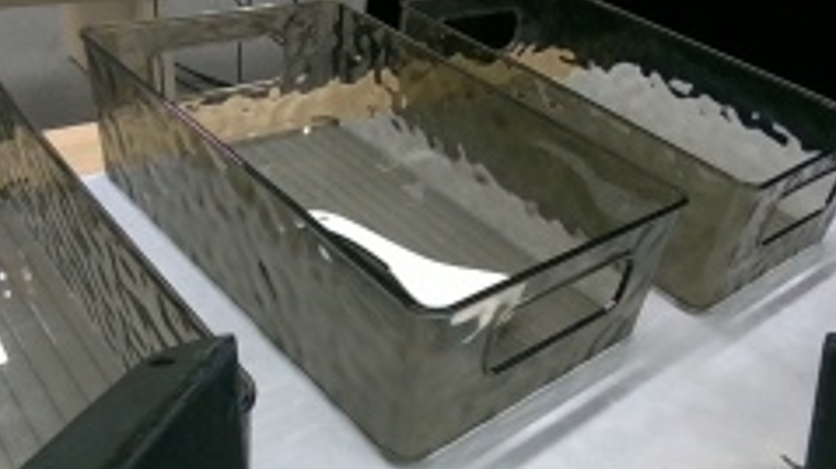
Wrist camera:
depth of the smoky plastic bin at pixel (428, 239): 40 cm
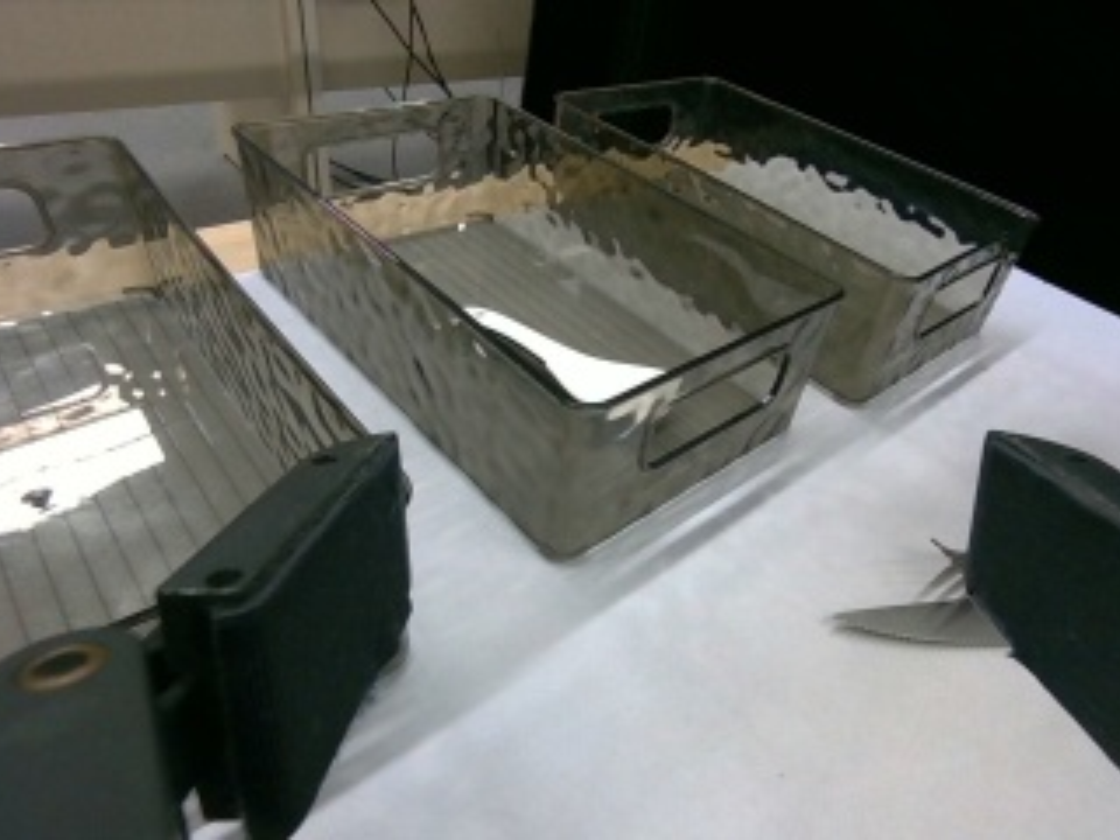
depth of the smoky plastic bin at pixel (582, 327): 41 cm
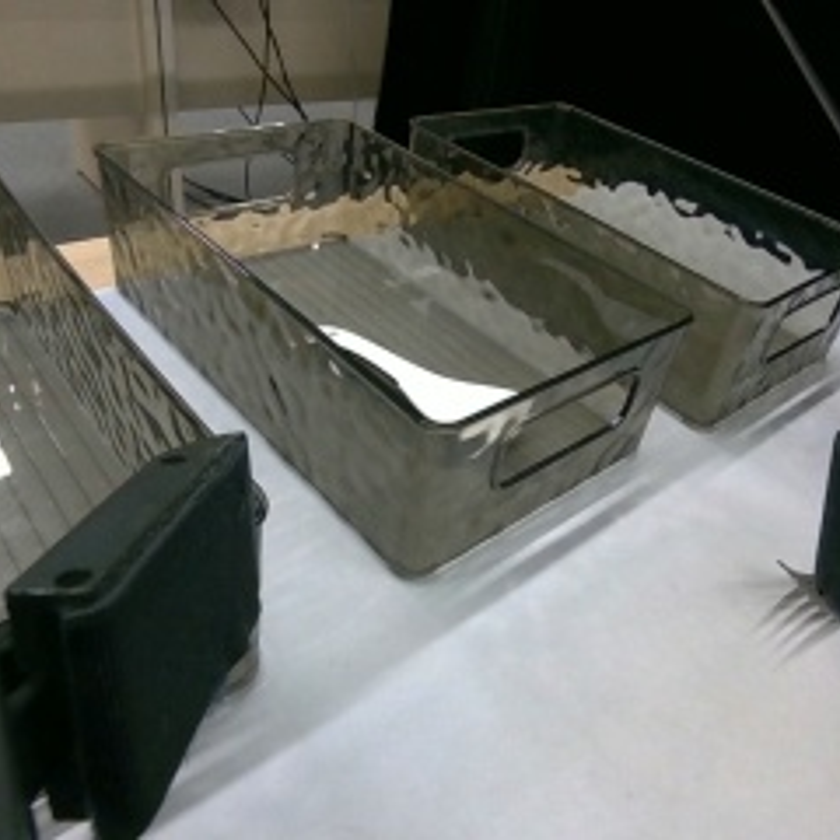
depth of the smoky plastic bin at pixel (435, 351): 41 cm
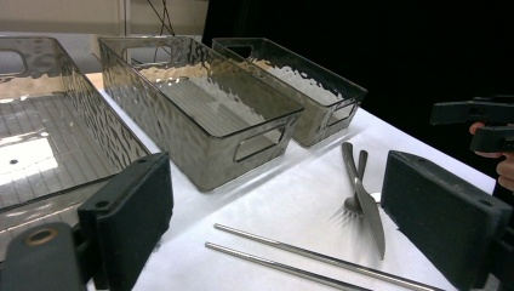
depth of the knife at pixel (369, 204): 31 cm
